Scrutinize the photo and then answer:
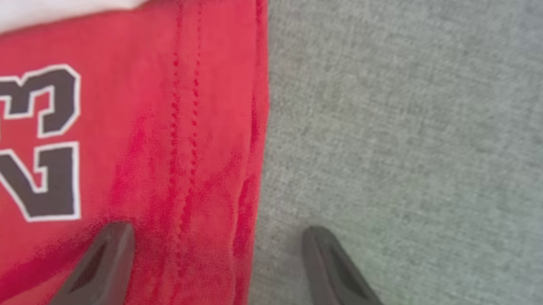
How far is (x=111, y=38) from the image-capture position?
96 mm

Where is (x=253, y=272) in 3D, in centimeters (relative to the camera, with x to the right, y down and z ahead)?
(-0.4, 2.8, 9.8)

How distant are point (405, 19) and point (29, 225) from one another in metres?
0.098

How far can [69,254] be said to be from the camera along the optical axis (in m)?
0.089

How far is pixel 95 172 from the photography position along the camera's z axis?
0.294 feet

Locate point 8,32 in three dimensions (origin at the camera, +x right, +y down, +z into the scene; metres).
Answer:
(-0.062, -0.029, 0.097)

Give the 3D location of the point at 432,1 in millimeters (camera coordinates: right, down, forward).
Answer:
(37, -35, 111)

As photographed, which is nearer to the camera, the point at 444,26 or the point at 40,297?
the point at 40,297

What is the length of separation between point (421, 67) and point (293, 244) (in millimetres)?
50

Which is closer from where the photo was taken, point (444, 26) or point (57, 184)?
point (57, 184)

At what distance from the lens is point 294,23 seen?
10.9cm

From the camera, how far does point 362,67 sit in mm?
108

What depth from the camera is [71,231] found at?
0.089 metres

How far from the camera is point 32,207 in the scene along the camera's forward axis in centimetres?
8.8

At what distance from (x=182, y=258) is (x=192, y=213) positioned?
10mm

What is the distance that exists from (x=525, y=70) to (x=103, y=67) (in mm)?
94

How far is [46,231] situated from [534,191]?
10.7 cm

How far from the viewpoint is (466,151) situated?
10.4 cm

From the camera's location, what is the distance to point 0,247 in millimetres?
87
